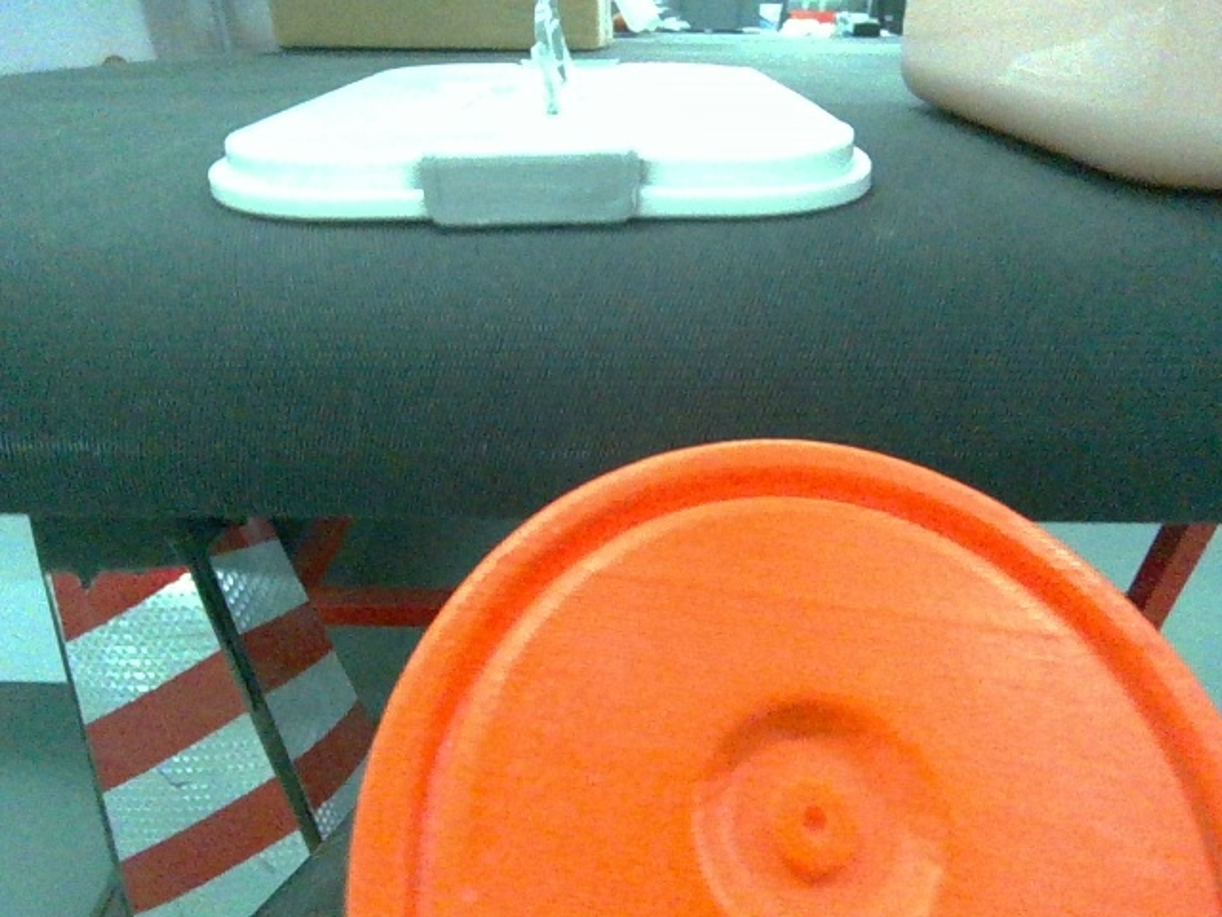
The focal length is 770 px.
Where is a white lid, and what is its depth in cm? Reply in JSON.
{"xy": [455, 144], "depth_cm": 22.1}
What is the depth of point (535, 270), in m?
0.20
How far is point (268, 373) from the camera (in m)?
0.18
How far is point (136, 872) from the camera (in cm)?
64.2
